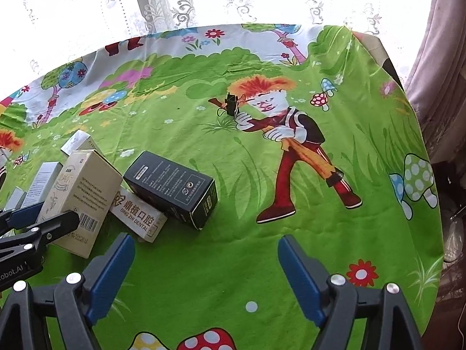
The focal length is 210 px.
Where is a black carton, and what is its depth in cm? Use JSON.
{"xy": [177, 190], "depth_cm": 17.8}
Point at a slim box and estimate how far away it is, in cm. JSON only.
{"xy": [87, 184], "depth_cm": 16.8}
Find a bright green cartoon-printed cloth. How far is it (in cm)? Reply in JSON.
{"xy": [321, 157], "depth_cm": 22.3}
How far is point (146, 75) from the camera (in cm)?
39.9
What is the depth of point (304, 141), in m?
0.240
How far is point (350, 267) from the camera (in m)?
0.148
